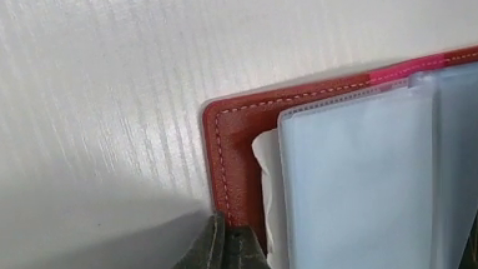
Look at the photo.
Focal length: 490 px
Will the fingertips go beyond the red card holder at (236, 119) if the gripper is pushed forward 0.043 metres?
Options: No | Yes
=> Yes
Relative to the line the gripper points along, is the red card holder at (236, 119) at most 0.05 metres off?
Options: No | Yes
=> Yes
